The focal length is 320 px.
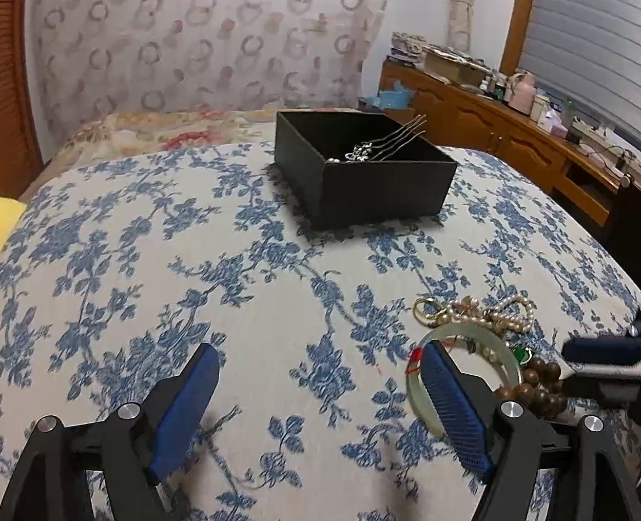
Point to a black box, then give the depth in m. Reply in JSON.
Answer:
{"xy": [362, 171], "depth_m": 0.219}

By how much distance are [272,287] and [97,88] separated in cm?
210.1

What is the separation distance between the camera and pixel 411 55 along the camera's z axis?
1787mm

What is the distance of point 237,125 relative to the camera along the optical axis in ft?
3.801

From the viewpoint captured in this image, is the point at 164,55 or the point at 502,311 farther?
the point at 164,55

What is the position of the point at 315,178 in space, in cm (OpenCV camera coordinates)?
(-0.4, -6.0, 22.5)

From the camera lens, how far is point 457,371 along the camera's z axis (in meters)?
0.093

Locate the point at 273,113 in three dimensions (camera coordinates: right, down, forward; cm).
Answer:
(-21.0, -65.6, 129.0)

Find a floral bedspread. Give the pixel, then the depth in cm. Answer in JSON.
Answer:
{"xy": [152, 130], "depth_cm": 105.3}

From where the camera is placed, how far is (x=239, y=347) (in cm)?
15.9

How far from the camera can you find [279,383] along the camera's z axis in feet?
0.483

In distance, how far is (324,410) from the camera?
5.48 inches

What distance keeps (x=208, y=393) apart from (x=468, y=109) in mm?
1801

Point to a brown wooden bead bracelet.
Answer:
(534,384)

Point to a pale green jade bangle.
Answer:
(470, 341)

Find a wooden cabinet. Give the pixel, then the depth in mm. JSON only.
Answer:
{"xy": [501, 125], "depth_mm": 1279}

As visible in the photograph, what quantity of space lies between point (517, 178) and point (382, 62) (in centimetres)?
208.1

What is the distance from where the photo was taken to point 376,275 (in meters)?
0.215

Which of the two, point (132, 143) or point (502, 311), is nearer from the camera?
point (502, 311)

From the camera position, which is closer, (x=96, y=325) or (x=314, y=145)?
(x=96, y=325)

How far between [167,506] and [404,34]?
2578 millimetres

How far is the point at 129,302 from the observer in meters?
0.168
